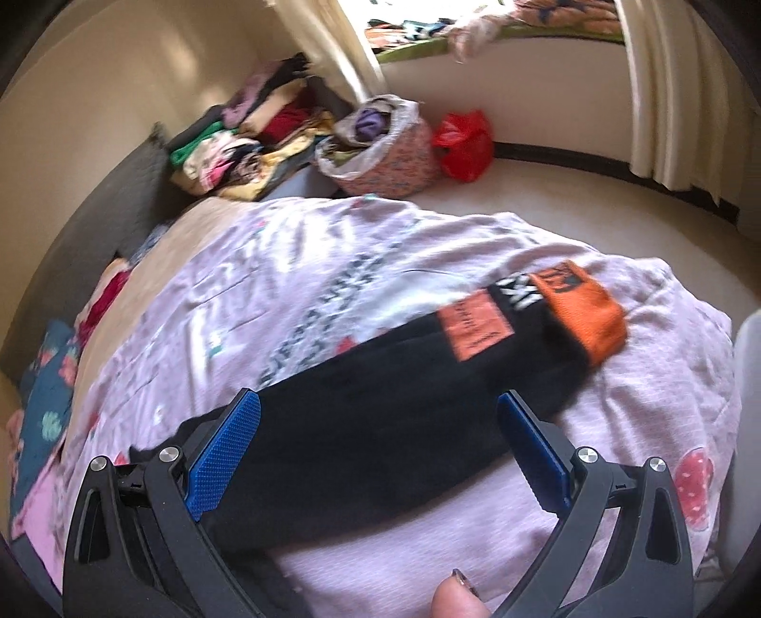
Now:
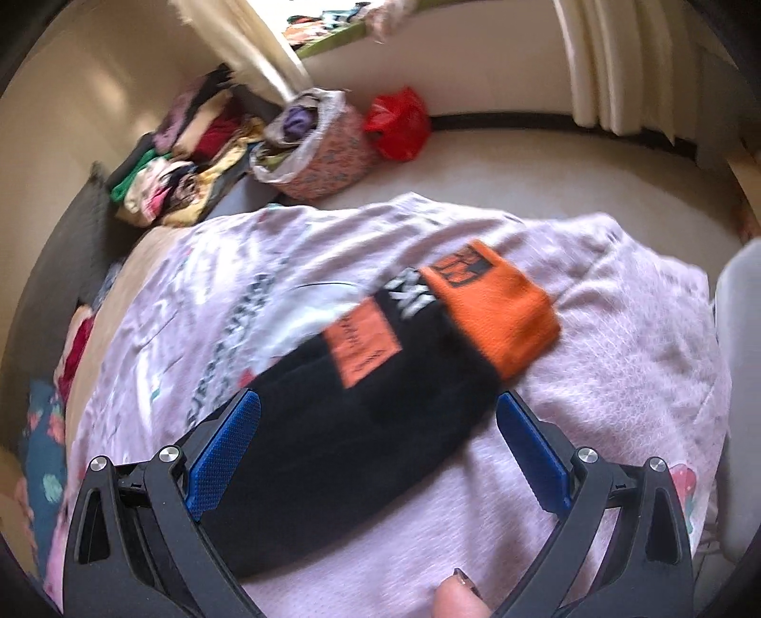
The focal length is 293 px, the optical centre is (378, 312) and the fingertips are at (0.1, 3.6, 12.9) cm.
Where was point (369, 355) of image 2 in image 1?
[483, 335]
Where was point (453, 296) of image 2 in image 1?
[555, 298]
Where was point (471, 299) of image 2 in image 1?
[568, 303]
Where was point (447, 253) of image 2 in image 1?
[546, 266]
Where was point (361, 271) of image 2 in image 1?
[471, 268]
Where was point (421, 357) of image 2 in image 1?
[529, 341]
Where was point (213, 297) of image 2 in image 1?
[303, 267]
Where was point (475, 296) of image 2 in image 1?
[571, 301]
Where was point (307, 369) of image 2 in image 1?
[419, 341]
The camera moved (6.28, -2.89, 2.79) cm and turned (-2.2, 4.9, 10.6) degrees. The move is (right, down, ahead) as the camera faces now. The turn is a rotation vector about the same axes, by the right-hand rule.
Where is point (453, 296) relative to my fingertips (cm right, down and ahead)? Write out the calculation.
In image 1: (555, 298)
Lens distortion: too large to triangulate
Depth by eye ≈ 15.9 cm
Right of the camera = (x − centre x) × depth ÷ focal length = (453 − 378) × 15.9 ÷ 293 = 4.1 cm
Down from the camera = (y − centre y) × depth ÷ focal length = (296 − 312) × 15.9 ÷ 293 = -0.9 cm
Offset = (right, down, depth) − fingertips = (4.1, -0.9, 15.9) − (0.1, 3.6, 12.9) = (4.0, -4.5, 3.0) cm
Between the fingers? no
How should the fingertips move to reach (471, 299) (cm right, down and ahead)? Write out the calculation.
In image 1: (568, 303)
Lens distortion: too large to triangulate
Depth by eye ≈ 15.3 cm
Right of the camera ≈ 5.1 cm
Down from the camera ≈ -0.7 cm
Offset = (right, down, depth) − fingertips = (5.1, -0.7, 15.3) − (0.1, 3.6, 12.9) = (5.0, -4.3, 2.4) cm
Between the fingers? no
